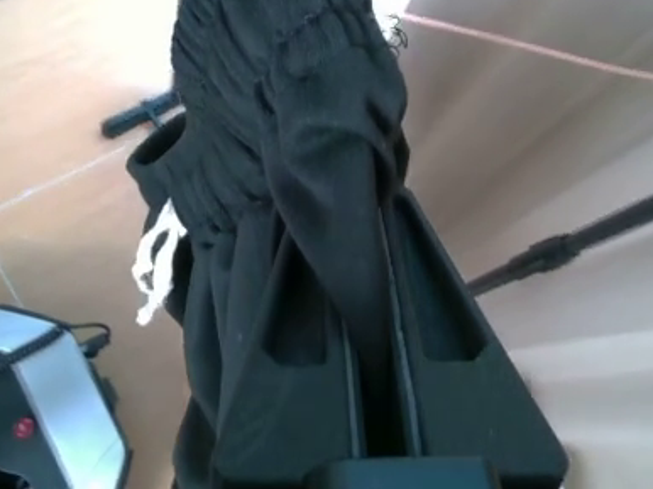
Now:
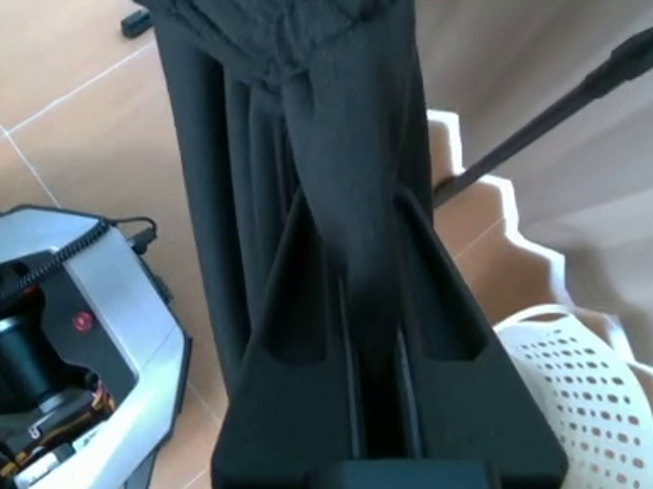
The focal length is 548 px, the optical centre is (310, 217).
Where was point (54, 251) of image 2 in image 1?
[5, 352]
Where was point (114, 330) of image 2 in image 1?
[54, 439]
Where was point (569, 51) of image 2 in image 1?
[508, 209]
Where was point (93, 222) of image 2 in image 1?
[48, 326]
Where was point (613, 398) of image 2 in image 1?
out of view
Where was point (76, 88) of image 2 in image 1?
[50, 182]
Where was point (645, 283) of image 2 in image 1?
[574, 423]
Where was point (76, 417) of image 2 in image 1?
out of view
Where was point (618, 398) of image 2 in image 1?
out of view
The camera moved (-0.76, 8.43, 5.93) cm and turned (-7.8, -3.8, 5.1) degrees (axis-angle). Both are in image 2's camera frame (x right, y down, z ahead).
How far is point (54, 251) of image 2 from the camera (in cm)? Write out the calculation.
In image 1: (5, 352)
Lens distortion: small
Without the rotation = (5, 352) rotated by (7.8, 3.8, -5.1) degrees = (67, 295)
Disparity in y = 295 − 251 = 44 px
Pixels from centre = 295 − 217 = 78 px
Depth = (focal length × move down − pixels from centre × move ahead) / disparity = (548 × 8.43 − 78 × 5.93) / 44 = (4619.64 − 462.54) / 44 = 4157.1 / 44 = 94.5 cm
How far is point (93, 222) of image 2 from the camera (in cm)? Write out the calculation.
In image 1: (48, 326)
Lens distortion: small
Without the rotation = (48, 326) rotated by (7.8, 3.8, -5.1) degrees = (103, 268)
Disparity in y = 268 − 222 = 46 px
Pixels from centre = 268 − 217 = 51 px
Depth = (focal length × move down − pixels from centre × move ahead) / disparity = (548 × 8.43 − 51 × 5.93) / 46 = (4619.64 − 302.43) / 46 = 4317.21 / 46 = 93.9 cm
